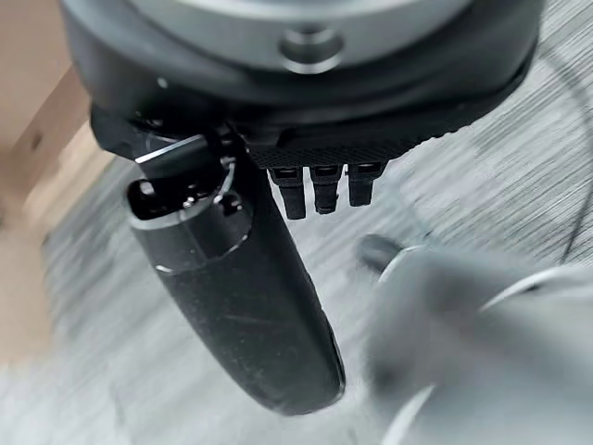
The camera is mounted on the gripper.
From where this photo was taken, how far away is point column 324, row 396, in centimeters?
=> 10.1 cm
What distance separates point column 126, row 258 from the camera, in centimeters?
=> 86.2 cm
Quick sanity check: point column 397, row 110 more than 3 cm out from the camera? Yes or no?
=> yes
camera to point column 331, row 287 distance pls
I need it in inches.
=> 24.8 in
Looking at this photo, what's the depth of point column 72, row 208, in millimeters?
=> 946 mm
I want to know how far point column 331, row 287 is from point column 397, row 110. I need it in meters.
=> 0.597 m
